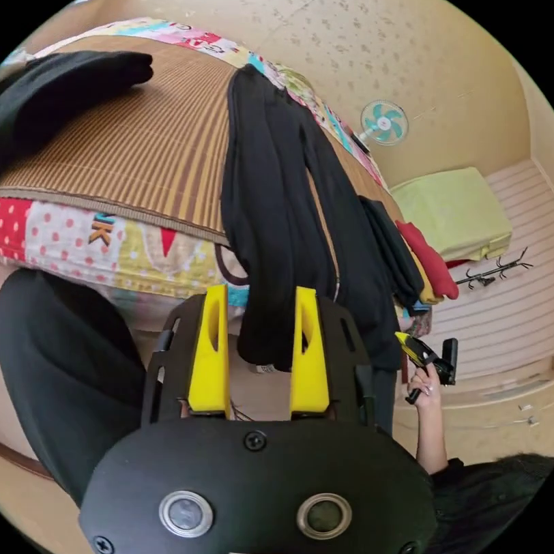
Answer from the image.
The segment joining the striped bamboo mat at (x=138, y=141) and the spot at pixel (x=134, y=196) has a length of 11 cm.
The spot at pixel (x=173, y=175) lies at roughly 21 cm from the camera.
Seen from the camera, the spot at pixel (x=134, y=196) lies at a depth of 16 cm.
